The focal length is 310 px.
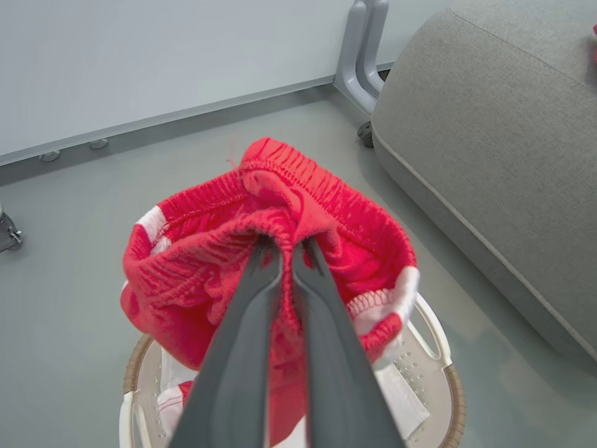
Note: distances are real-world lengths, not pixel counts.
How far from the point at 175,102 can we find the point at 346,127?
0.394 metres

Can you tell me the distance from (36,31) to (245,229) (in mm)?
512

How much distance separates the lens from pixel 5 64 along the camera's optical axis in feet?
1.240

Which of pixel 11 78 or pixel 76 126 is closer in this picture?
pixel 11 78

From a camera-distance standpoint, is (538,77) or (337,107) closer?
(538,77)

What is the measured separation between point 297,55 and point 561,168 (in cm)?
50.8

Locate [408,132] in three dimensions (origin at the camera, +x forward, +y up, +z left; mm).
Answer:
(494, 147, -176)

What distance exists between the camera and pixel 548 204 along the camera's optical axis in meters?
0.363

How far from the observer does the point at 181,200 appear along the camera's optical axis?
0.131 m

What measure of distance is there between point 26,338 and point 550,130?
71.4cm

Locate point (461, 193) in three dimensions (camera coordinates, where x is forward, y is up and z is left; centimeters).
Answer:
(45.4, 4.4, -23.6)

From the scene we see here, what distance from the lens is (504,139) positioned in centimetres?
37.9

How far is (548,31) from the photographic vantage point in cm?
35.5

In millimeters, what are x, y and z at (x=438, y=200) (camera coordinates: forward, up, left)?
(498, 39, -222)

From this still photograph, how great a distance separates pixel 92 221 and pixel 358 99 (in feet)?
1.985

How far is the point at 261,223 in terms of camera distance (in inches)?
3.78

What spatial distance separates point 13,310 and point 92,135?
1.038 ft

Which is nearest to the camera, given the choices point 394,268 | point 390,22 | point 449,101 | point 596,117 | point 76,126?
point 394,268

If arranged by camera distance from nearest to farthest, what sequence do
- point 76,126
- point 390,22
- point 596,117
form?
point 596,117 < point 76,126 < point 390,22

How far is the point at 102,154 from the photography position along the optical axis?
23.43 inches

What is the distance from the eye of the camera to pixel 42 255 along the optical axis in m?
0.462

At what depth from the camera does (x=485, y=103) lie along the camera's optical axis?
0.385 meters
